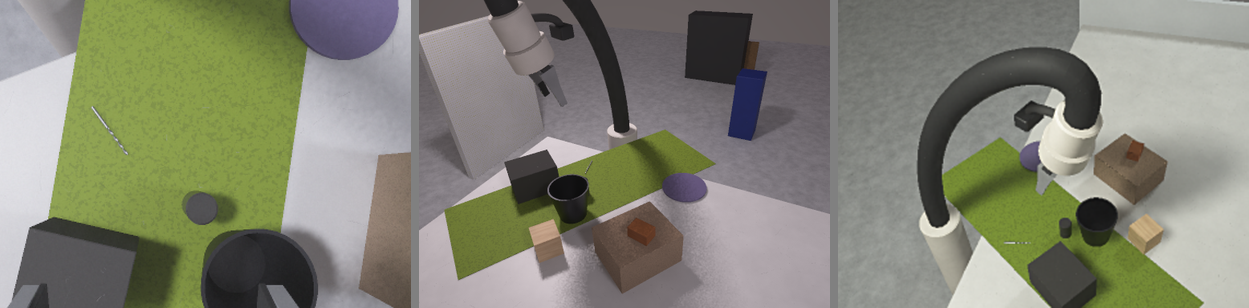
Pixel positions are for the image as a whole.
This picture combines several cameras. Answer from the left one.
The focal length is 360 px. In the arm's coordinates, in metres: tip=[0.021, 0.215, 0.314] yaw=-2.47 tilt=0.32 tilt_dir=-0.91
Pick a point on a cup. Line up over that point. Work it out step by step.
Cup: at (244, 277)
Spot straight below the gripper: (152, 215)
Gap right in the image ≈ 0.085 m
Gap up in the image ≈ -0.057 m
Image right, in the arm's axes = (cos(yaw), sin(yaw)) = (cos(-2.47), sin(-2.47)) = (-0.783, -0.622)
Image up, in the arm's axes = (-sin(yaw), cos(yaw)) = (0.622, -0.783)
Move = gap right × image right + gap up × image up = 0.085 × (-0.783, -0.622) + (-0.057) × (0.622, -0.783) = (-0.102, -0.008) m
Goal = tip + move = (0.021, 0.215) + (-0.102, -0.008) = (-0.081, 0.207) m
Distance to move = √((-0.102)² + (-0.008)²) = 0.102 m
Lined up to begin with (within 0.02 m)? 0.102 ≥ 0.02, so no
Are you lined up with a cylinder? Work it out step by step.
Cylinder: at (199, 207)
Spot straight below the gripper: (152, 215)
Gap right in the image ≈ 0.039 m
Gap up in the image ≈ 0.010 m
Image right, in the arm's axes = (cos(yaw), sin(yaw)) = (cos(-2.47), sin(-2.47)) = (-0.783, -0.622)
Image up, in the arm's axes = (-sin(yaw), cos(yaw)) = (0.622, -0.783)
Move = gap right × image right + gap up × image up = 0.039 × (-0.783, -0.622) + 0.010 × (0.622, -0.783) = (-0.024, -0.032) m
Goal = tip + move = (0.021, 0.215) + (-0.024, -0.032) = (-0.003, 0.183) m
Distance to move = √((-0.024)² + (-0.032)²) = 0.040 m
Lined up (within 0.02 m)? 0.040 ≥ 0.02, so no
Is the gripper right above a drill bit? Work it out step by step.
Drill bit: at (107, 127)
Spot straight below the gripper: (152, 215)
Gap right in the image ≈ -0.041 m
Gap up in the image ≈ 0.083 m
Image right, in the arm's axes = (cos(yaw), sin(yaw)) = (cos(-2.47), sin(-2.47)) = (-0.783, -0.622)
Image up, in the arm's axes = (-sin(yaw), cos(yaw)) = (0.622, -0.783)
Move = gap right × image right + gap up × image up = -0.041 × (-0.783, -0.622) + 0.083 × (0.622, -0.783) = (0.084, -0.039) m
Goal = tip + move = (0.021, 0.215) + (0.084, -0.039) = (0.105, 0.176) m
Distance to move = √(0.084² + (-0.039)²) = 0.093 m
Lined up (within 0.02 m)? 0.093 ≥ 0.02, so no
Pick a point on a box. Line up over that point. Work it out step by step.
Box: at (78, 296)
Spot straight below the gripper: (152, 215)
Gap right in the image ≈ -0.055 m
Gap up in the image ≈ -0.052 m
Image right, in the arm's axes = (cos(yaw), sin(yaw)) = (cos(-2.47), sin(-2.47)) = (-0.783, -0.622)
Image up, in the arm's axes = (-sin(yaw), cos(yaw)) = (0.622, -0.783)
Move = gap right × image right + gap up × image up = -0.055 × (-0.783, -0.622) + (-0.052) × (0.622, -0.783) = (0.011, 0.075) m
Goal = tip + move = (0.021, 0.215) + (0.011, 0.075) = (0.032, 0.290) m
Distance to move = √(0.011² + 0.075²) = 0.076 m
Lined up to begin with (within 0.02 m)? 0.076 ≥ 0.02, so no
